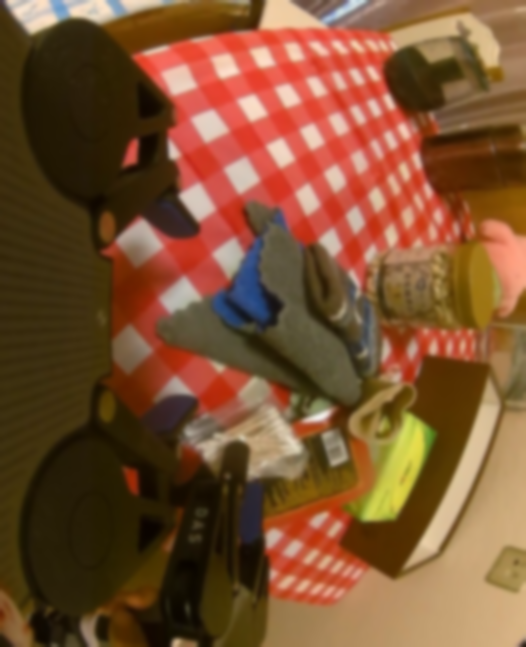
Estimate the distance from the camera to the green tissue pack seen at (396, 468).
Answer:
285 millimeters.
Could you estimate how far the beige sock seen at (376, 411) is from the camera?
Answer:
246 millimeters.
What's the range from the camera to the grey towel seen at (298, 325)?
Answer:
205 millimeters.
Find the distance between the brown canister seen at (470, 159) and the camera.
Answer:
350 millimeters.
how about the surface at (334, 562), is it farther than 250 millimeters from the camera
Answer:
Yes.
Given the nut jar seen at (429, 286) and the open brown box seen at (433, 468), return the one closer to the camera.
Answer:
The nut jar.
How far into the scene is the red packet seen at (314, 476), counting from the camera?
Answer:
262 millimeters.
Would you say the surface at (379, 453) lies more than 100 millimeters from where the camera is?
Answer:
Yes.
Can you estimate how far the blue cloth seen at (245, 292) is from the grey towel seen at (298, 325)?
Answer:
48 millimeters.
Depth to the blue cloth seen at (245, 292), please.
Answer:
223 millimeters.
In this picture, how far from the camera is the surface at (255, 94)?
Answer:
239 millimeters.
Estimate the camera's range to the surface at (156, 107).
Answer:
73 millimeters.
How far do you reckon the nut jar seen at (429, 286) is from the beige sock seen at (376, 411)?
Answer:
136 millimeters.
